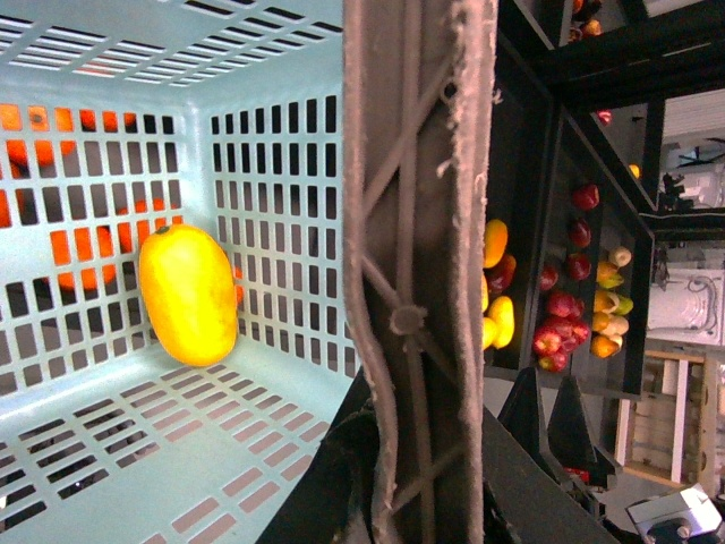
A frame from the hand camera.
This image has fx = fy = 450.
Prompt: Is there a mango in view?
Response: Yes.

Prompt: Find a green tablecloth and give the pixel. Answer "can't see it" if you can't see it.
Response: can't see it

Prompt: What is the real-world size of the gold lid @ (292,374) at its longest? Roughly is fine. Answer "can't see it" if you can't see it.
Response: can't see it

